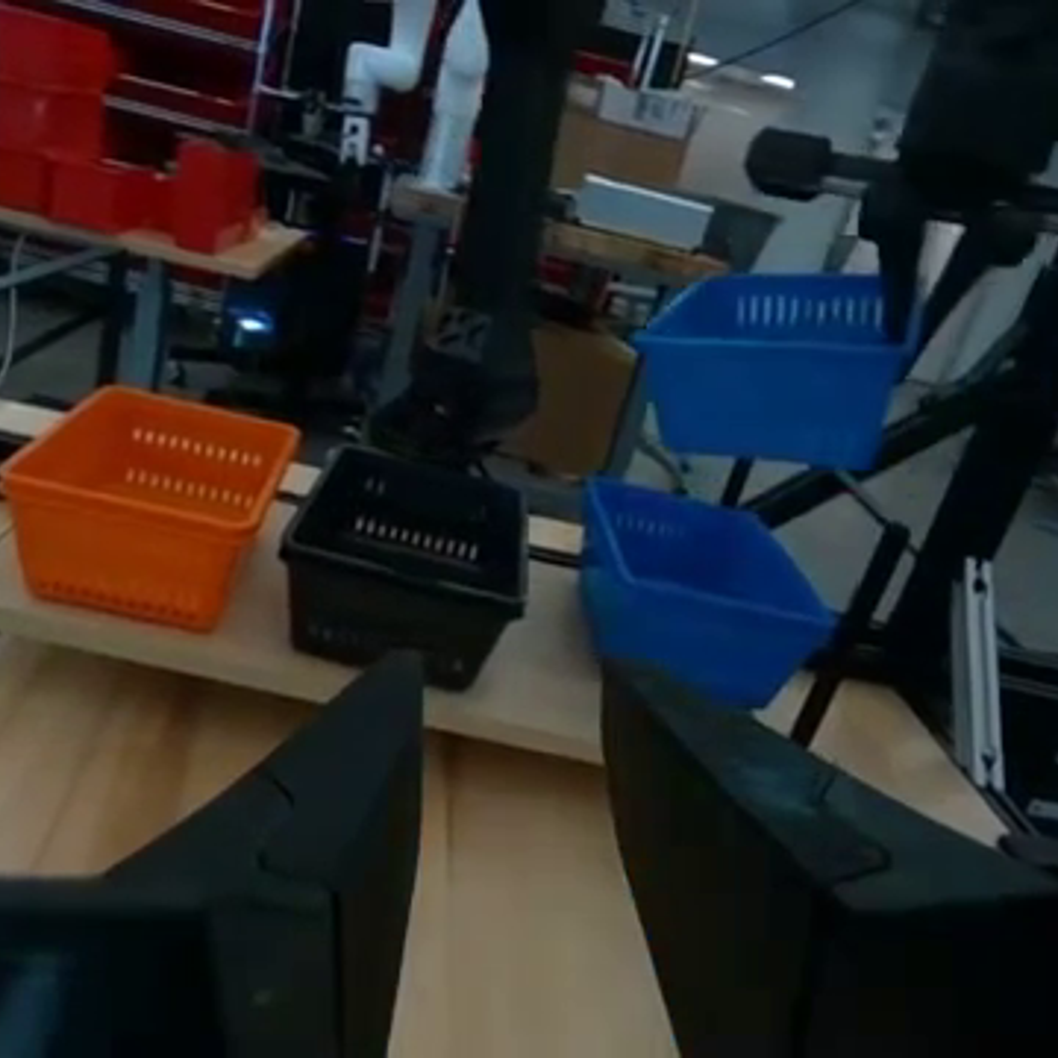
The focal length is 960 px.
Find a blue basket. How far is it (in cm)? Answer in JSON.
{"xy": [706, 606], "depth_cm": 46.2}
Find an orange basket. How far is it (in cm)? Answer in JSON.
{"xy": [92, 498], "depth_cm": 41.0}
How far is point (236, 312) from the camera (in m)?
3.46
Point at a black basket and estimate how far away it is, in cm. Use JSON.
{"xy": [407, 539], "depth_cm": 55.8}
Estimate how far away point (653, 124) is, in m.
2.51
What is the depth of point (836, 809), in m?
0.07
